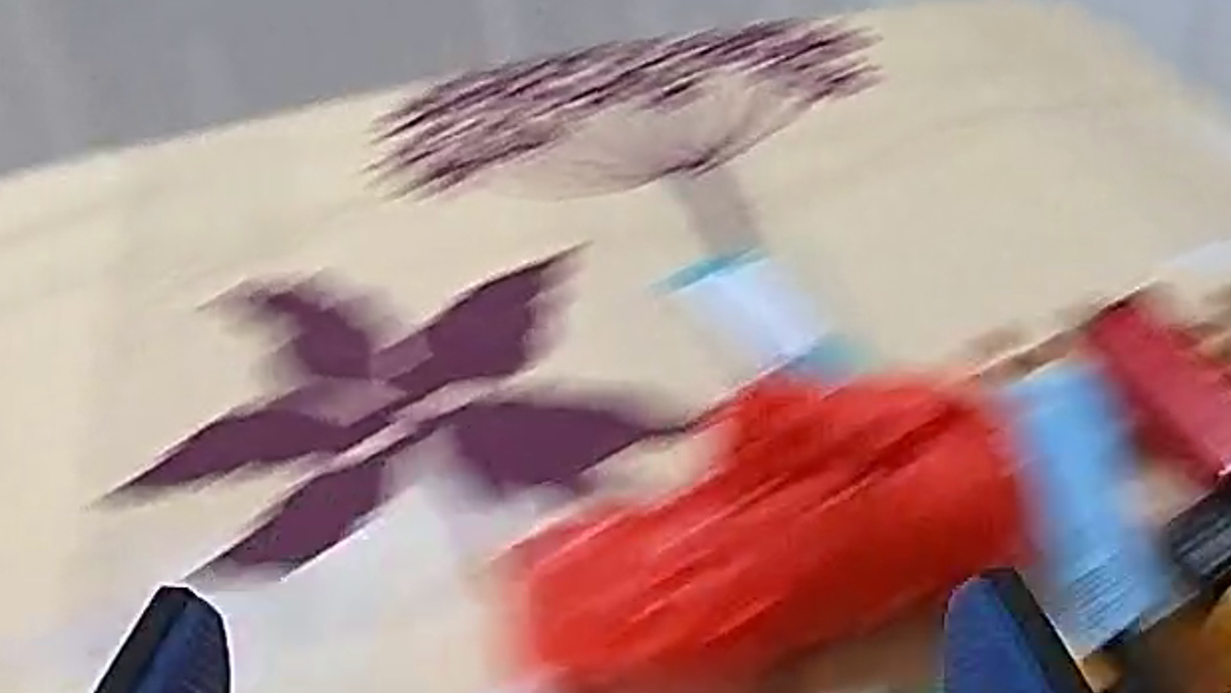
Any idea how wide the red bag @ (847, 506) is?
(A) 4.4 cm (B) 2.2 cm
A
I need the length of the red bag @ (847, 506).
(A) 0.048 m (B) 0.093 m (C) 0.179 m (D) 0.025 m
B
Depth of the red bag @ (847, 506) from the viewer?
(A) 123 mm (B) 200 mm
B
